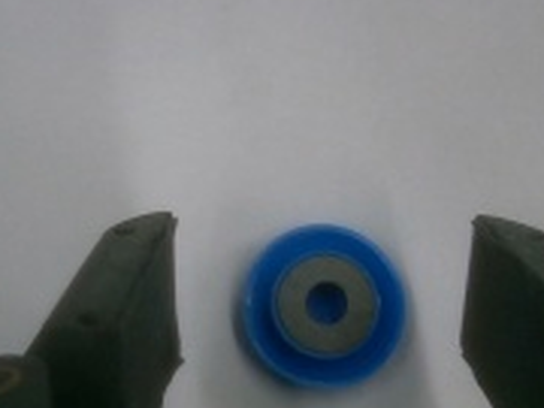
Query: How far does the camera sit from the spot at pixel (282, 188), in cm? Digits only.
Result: 13.1
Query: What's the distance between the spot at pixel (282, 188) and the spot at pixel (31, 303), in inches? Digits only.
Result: 2.1
